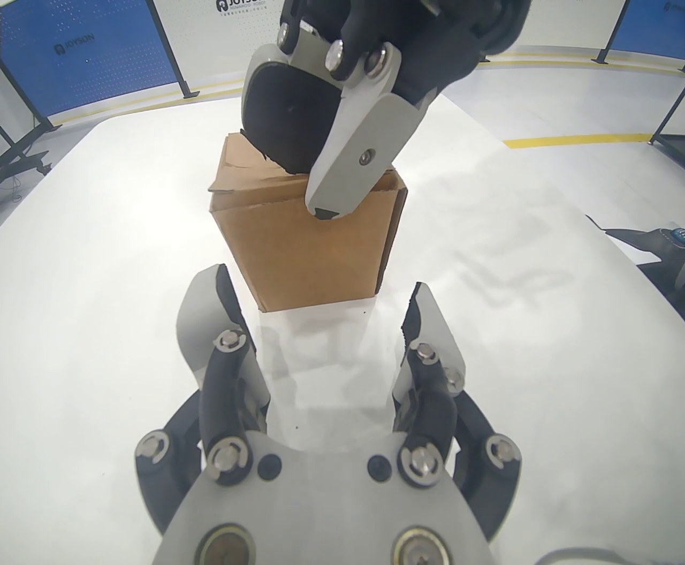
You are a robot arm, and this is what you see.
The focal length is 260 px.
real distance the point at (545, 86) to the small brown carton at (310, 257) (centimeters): 318
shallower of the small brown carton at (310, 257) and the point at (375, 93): point at (375, 93)
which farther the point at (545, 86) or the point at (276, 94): point at (545, 86)
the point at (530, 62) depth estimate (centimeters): 245
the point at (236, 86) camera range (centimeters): 240
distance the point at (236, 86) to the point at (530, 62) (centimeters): 306
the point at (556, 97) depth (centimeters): 188
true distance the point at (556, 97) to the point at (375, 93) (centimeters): 298
